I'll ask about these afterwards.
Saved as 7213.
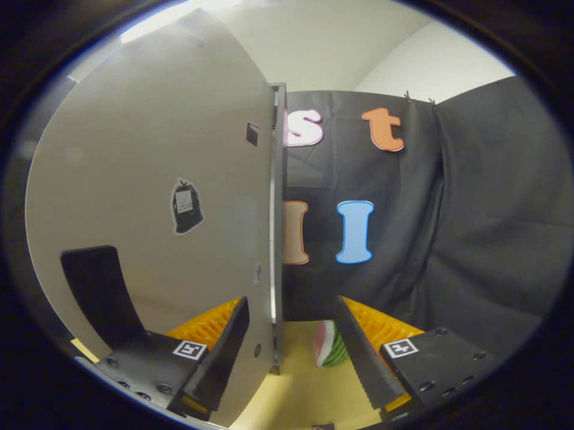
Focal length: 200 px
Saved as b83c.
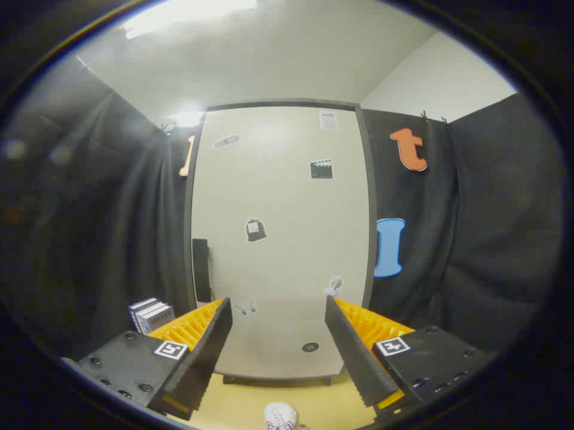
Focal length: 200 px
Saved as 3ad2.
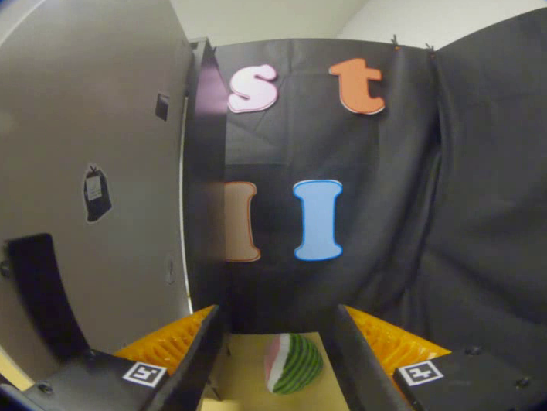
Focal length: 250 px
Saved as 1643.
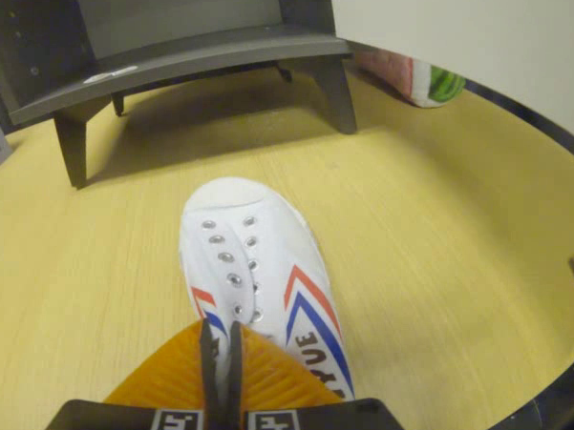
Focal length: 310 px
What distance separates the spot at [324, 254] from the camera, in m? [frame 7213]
about 0.826 m
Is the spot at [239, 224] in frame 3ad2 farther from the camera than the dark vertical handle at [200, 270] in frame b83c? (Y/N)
Y
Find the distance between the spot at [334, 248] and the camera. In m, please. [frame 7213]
about 0.820 m
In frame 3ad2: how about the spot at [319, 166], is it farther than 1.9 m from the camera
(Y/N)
N
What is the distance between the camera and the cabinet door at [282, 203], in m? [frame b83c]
about 0.365 m
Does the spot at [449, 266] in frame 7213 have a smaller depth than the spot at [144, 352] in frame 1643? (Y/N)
N
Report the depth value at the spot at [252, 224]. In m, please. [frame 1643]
about 0.199 m
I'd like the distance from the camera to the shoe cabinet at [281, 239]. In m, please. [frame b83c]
about 0.360 m
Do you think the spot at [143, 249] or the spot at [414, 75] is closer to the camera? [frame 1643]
the spot at [143, 249]
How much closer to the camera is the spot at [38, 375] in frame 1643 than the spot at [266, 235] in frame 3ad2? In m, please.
0.725 m
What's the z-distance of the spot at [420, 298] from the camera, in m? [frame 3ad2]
about 0.784 m
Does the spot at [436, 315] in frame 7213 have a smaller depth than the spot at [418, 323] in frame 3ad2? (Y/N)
Y
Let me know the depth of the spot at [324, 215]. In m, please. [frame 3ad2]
about 0.841 m
